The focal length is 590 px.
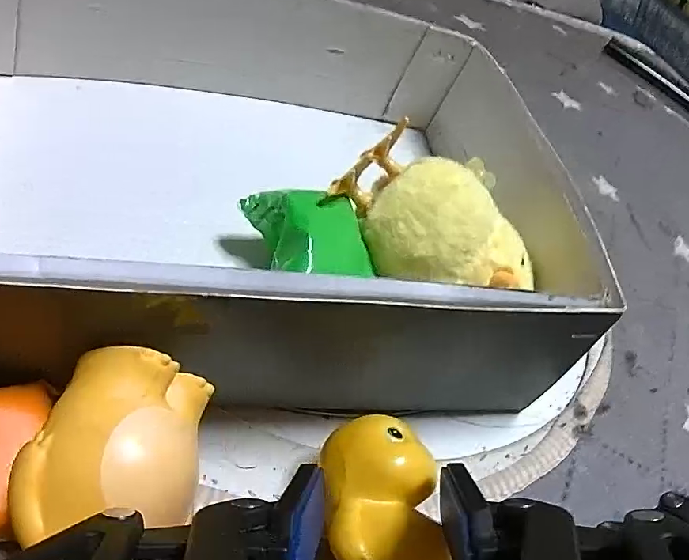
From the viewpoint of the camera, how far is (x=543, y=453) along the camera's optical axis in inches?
8.76

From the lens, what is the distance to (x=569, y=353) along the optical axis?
202 mm

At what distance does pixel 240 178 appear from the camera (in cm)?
27.0

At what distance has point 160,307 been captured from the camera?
0.467ft

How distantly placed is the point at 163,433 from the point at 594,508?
0.174 meters

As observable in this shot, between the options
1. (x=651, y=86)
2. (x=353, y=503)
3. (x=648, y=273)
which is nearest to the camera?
(x=353, y=503)

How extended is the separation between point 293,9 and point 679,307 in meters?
0.282

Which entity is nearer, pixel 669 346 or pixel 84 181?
pixel 84 181

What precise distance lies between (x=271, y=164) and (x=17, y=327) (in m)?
0.167

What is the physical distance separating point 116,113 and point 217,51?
2.43 inches

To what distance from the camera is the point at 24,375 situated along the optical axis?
160mm

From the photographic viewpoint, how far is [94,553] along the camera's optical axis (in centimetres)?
8.1

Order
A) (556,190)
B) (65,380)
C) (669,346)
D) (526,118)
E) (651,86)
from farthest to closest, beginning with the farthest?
(651,86), (669,346), (526,118), (556,190), (65,380)

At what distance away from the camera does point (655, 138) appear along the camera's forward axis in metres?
0.490

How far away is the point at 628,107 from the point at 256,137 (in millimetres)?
400

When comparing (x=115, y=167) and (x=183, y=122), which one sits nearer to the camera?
(x=115, y=167)

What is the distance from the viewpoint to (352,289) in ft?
0.507

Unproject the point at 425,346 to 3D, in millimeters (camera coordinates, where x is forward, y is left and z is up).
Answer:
(181, -25, -21)

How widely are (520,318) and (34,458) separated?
0.471ft

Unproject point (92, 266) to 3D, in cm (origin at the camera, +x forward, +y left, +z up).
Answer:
(13.4, 6.1, 0.4)

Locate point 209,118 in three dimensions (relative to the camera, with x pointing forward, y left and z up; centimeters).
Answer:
(29.4, 7.1, 8.5)

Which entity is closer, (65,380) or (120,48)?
(65,380)

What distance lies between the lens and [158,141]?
272mm
